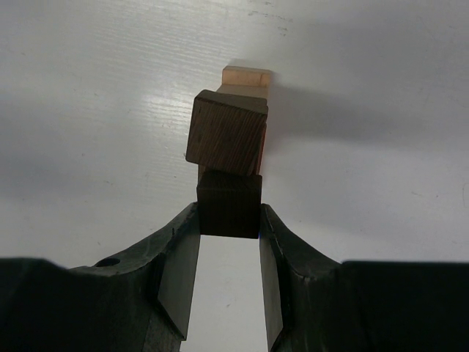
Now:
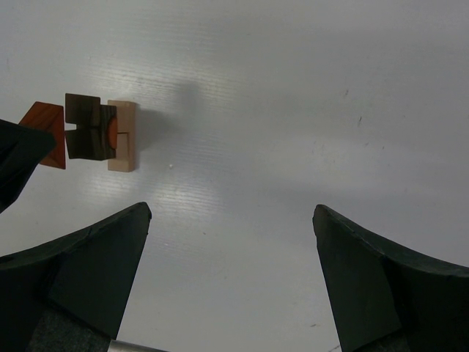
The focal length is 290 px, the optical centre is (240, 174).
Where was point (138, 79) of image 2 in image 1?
[281, 22]
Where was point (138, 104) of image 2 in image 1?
[276, 75]
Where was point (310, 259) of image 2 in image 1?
out of view
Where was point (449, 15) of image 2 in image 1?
out of view
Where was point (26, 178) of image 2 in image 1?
moved
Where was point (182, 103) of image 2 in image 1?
[366, 75]
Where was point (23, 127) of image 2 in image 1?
moved
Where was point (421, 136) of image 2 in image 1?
out of view
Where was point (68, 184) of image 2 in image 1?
[143, 198]
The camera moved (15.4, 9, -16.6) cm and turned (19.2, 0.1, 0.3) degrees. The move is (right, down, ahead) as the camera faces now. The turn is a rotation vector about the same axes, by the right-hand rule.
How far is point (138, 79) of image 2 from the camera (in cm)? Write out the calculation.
Match in image 1: (281, 22)
Lens distortion: small
Corrected for the turn = (281, 22) rotated by (-19.2, -0.1, -0.3) degrees = (276, 131)
Disparity in x = 276 - 138 = 138 px
Pixels from centre = 276 - 240 = 36 px
Depth = (focal length * move right - pixels from centre * move ahead) / disparity = (290 * 15.4 - 36 * (-16.6)) / 138 = (4466 - (-597.6)) / 138 = 5063.6 / 138 = 36.7 cm
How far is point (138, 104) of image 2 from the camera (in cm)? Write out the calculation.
Match in image 1: (276, 75)
Lens distortion: small
Corrected for the turn = (276, 75) rotated by (-19.2, -0.1, -0.3) degrees = (273, 176)
Disparity in x = 273 - 138 = 135 px
Pixels from centre = 273 - 240 = 33 px
Depth = (focal length * move right - pixels from centre * move ahead) / disparity = (290 * 15.4 - 33 * (-16.6)) / 135 = (4466 - (-547.8)) / 135 = 5013.8 / 135 = 37.1 cm
